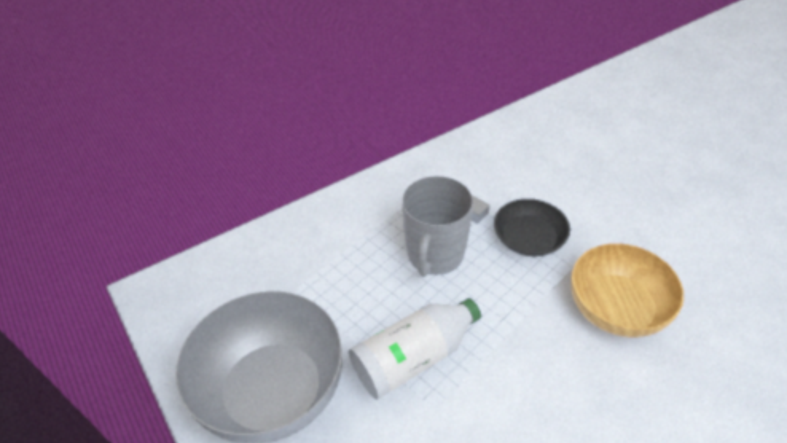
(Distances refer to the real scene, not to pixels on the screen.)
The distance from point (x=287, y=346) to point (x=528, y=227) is 37.3cm.
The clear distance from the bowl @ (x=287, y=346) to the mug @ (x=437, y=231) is 12.9cm.
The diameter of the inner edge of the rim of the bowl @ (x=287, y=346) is 17.3cm.
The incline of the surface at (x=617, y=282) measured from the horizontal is 2 deg.
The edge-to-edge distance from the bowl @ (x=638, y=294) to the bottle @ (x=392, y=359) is 11.9cm.
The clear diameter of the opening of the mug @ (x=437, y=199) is 8.7cm.
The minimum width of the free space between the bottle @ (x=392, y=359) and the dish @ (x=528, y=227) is 11.5cm.
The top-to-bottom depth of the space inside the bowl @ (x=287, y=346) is 6.5cm.
